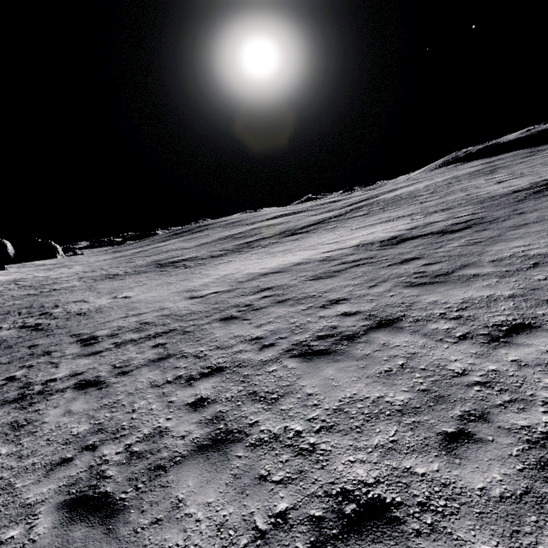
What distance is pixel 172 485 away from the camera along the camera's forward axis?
139 inches

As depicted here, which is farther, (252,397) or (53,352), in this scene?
(53,352)

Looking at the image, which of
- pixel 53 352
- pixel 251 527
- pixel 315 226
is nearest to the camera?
pixel 251 527

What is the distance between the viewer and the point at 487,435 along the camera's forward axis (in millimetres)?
3066

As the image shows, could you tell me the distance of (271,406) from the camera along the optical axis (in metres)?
4.48

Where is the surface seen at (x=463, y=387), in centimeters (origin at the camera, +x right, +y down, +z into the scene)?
(263, 157, 379)

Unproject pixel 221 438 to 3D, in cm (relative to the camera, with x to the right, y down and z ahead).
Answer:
(-79, 246, 409)

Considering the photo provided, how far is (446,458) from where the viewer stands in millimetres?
2949

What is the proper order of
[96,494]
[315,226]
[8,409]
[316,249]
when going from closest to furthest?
[96,494] → [8,409] → [316,249] → [315,226]

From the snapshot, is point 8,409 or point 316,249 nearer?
point 8,409

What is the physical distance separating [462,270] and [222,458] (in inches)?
313

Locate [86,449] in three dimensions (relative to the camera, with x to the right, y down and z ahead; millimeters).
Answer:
(-3210, 2991, 4680)

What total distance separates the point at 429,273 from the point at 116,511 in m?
8.91

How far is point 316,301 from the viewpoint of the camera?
28.3 ft

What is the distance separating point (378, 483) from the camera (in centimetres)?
289

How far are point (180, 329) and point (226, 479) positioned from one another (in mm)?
6604

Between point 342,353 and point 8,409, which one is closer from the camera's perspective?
point 342,353

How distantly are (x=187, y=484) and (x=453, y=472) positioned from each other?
308 centimetres

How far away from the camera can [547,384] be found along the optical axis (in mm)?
3482

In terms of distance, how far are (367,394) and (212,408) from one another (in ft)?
8.68

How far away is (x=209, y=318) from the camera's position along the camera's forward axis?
980cm

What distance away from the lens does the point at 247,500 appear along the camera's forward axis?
3086 mm

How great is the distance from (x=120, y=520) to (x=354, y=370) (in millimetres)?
3805
